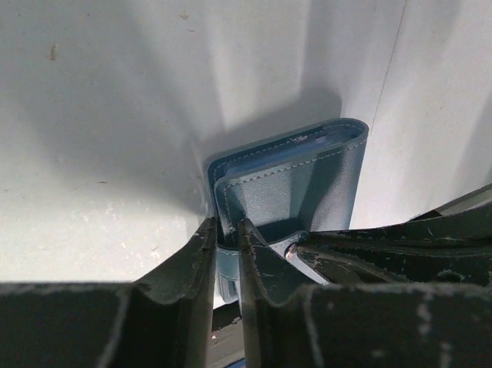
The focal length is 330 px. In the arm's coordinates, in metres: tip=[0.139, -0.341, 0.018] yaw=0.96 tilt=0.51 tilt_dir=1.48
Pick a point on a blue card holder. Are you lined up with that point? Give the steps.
Blue card holder: pixel (284, 180)
Spot straight below the gripper: (227, 227)
Gap right in the image ≈ 0.025 m
Gap up in the image ≈ 0.021 m
Image right, in the arm's axes = (cos(yaw), sin(yaw)) = (cos(0.96), sin(0.96)) = (0.574, 0.819)
Image up, in the arm's axes = (-sin(yaw), cos(yaw)) = (-0.819, 0.574)
Move = gap right × image right + gap up × image up = 0.025 × (0.574, 0.819) + 0.021 × (-0.819, 0.574) = (-0.003, 0.033) m
Target = tip + move = (0.139, -0.341) + (-0.003, 0.033) = (0.136, -0.308) m
Length of the move = √((-0.003)² + 0.033²) = 0.033 m
Lined up (within 0.02 m)? 0.033 ≥ 0.02, so no
